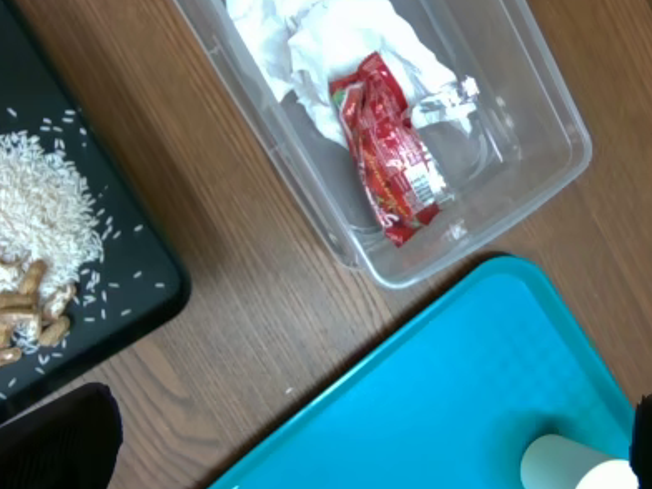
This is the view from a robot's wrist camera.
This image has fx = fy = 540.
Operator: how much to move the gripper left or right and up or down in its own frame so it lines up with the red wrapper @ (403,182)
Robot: 18mm to the right, then 76mm down
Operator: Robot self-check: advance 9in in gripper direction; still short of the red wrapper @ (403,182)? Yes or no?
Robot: Yes
